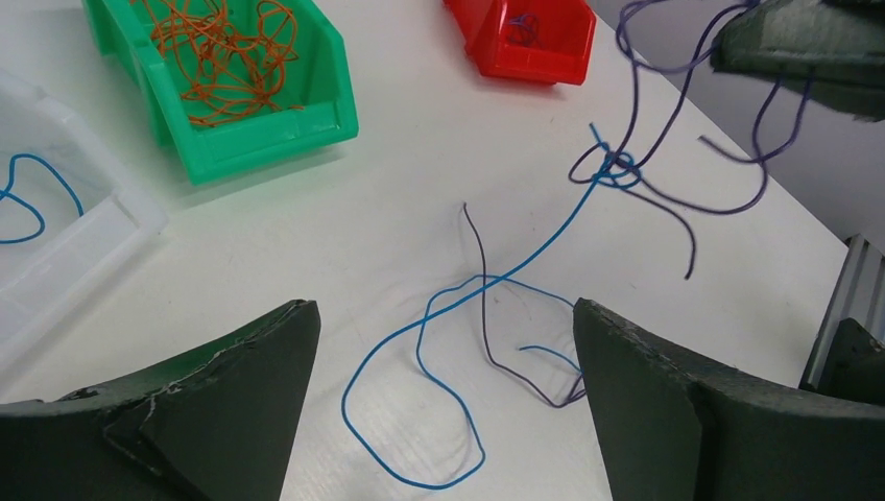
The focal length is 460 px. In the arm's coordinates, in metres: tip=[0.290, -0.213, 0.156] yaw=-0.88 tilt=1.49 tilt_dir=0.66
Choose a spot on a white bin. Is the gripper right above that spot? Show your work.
White bin: at (53, 266)
Where the gripper would land: (355, 418)
Gap right in the picture ≈ -0.153 m
Gap up in the picture ≈ 0.041 m
Picture right, in the arm's axes = (cos(yaw), sin(yaw)) = (cos(-0.88), sin(-0.88)) = (0.637, -0.771)
Picture up, in the arm's axes = (-sin(yaw), cos(yaw)) = (0.771, 0.637)
Move = gap right · picture right + gap up · picture up = -0.153 · (0.637, -0.771) + 0.041 · (0.771, 0.637) = (-0.066, 0.144) m
New position = tip + move = (0.290, -0.213) + (-0.066, 0.144) = (0.224, -0.069) m
Distance to move = √((-0.066)² + 0.144²) = 0.158 m
Lined up (within 0.02 m)? 0.158 ≥ 0.02, so no
